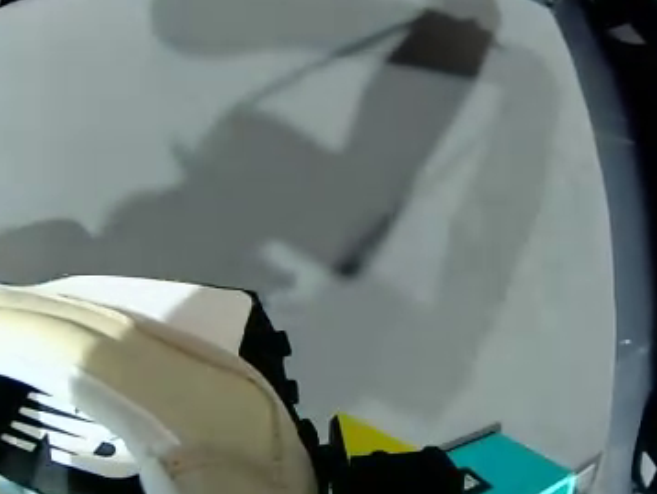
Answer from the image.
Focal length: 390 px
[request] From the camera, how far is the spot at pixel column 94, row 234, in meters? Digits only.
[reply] 0.313
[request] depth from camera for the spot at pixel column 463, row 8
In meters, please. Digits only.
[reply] 0.445
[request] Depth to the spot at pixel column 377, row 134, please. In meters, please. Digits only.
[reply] 0.393
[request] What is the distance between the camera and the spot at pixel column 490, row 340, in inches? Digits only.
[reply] 16.6
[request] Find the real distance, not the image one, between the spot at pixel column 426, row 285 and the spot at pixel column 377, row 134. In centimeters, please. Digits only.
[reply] 16.6
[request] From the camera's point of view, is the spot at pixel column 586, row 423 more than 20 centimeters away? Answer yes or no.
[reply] yes
